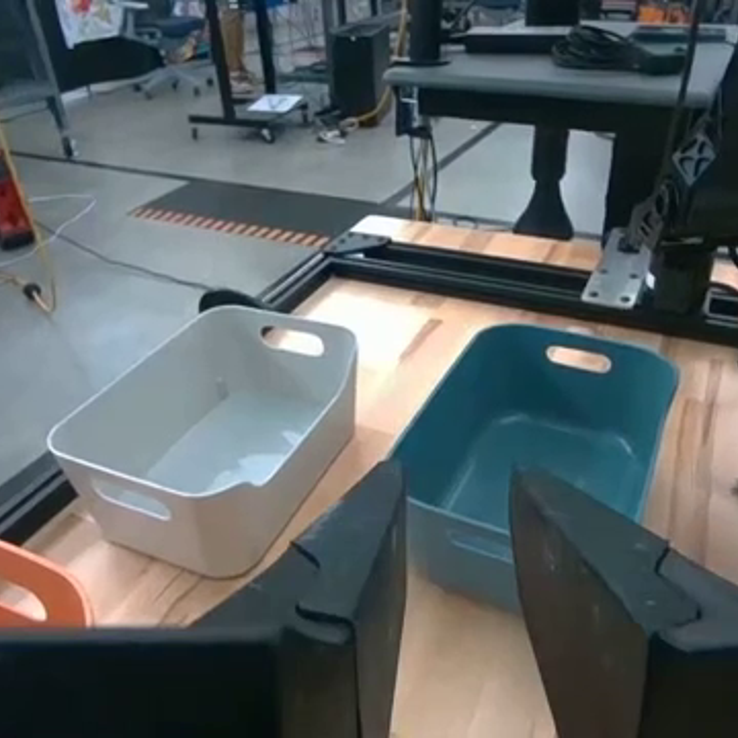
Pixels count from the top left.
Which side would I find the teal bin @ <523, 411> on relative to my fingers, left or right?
right

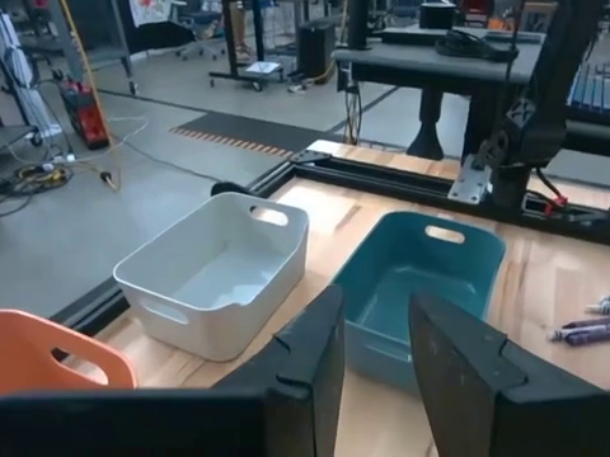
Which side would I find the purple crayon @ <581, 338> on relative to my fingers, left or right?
right

